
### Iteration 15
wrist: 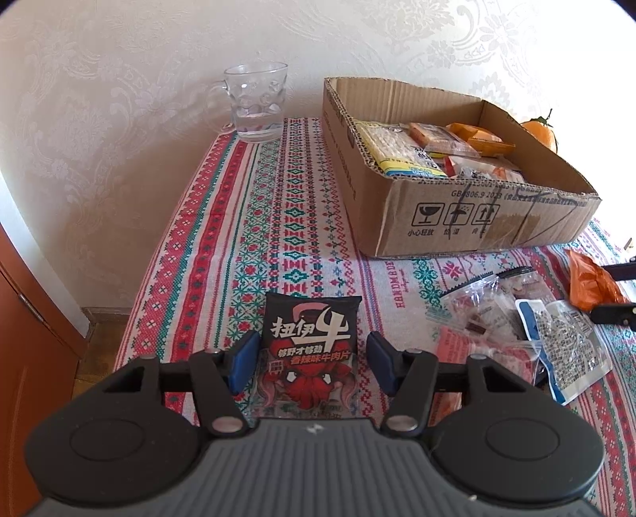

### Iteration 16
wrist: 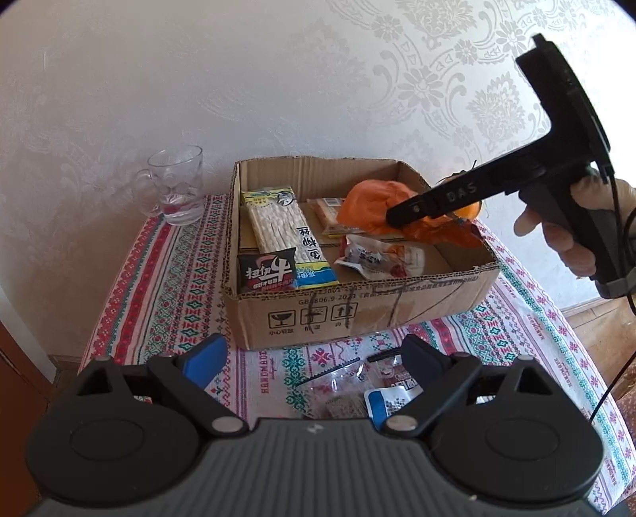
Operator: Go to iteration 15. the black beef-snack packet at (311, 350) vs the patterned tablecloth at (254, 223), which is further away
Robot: The patterned tablecloth
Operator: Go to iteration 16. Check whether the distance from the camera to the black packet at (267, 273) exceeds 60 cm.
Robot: No
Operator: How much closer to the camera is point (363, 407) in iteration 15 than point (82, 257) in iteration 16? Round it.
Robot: 33 cm
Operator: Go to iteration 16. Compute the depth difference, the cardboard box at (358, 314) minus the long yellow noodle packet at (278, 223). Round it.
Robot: -10 cm
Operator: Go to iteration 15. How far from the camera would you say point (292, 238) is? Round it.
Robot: 22 cm
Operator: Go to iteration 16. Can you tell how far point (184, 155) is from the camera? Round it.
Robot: 37 cm
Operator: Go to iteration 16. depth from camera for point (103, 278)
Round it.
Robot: 51 cm
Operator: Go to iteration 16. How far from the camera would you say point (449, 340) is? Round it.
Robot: 27 cm
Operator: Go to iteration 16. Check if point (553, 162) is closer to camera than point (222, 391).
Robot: Yes
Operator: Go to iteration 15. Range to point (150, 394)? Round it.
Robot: 7 cm
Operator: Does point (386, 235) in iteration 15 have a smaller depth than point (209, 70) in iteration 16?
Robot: Yes
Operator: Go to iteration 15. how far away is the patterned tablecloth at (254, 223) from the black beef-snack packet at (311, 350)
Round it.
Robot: 14 cm
